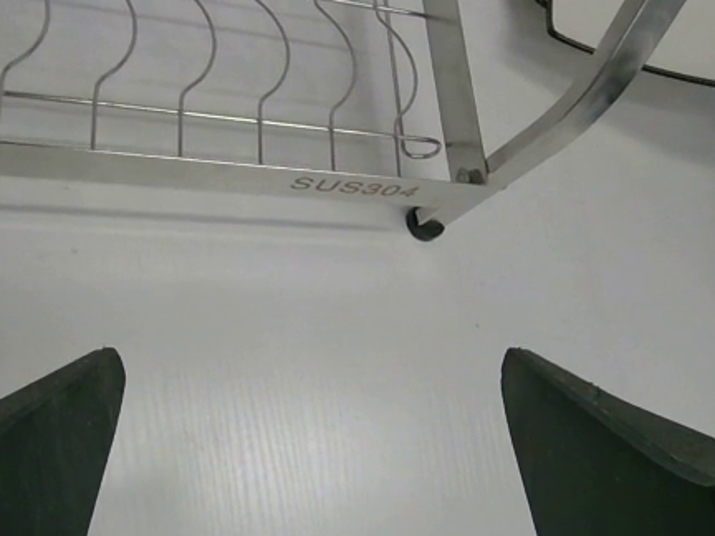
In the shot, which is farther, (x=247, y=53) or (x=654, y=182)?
(x=654, y=182)

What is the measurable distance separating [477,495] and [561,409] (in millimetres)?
267

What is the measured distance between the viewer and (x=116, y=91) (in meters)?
0.341

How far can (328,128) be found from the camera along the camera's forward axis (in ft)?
1.274

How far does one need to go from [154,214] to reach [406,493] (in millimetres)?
197

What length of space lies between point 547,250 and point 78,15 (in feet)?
1.028

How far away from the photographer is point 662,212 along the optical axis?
0.488 meters

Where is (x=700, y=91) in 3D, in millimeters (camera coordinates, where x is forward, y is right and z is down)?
(549, 280, -144)

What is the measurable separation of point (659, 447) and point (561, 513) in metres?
0.033

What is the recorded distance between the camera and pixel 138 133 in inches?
13.30

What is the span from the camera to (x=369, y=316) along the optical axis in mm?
364

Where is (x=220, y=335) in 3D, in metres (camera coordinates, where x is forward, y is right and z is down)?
(0.325, -0.069, 0.034)

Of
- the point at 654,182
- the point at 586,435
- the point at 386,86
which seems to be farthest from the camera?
the point at 654,182

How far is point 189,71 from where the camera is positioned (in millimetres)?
362

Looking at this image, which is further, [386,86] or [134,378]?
[386,86]

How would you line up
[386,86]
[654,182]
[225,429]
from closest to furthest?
[225,429] → [386,86] → [654,182]

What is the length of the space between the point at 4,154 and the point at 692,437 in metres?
0.251

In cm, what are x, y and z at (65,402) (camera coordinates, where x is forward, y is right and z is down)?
(11.3, -5.3, 2.4)

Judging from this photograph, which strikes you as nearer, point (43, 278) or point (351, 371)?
point (43, 278)

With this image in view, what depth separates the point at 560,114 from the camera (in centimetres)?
28.2

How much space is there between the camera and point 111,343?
0.302 metres

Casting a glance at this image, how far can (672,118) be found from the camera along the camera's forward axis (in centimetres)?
52.4

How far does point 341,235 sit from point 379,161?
0.056 m
